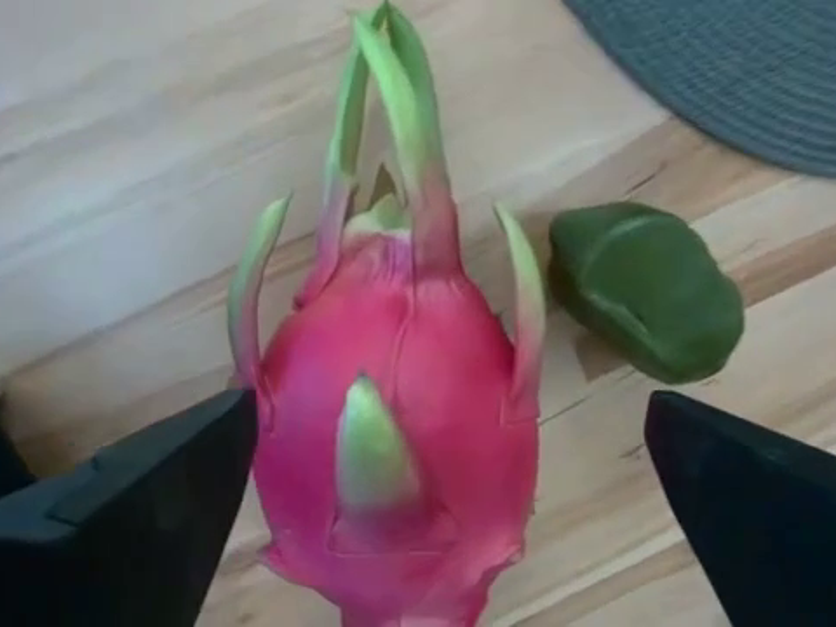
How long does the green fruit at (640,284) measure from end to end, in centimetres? 7.6
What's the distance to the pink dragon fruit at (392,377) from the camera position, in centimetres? 13.7
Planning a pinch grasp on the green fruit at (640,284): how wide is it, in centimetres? 4.7
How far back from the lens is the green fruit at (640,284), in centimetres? 18.7
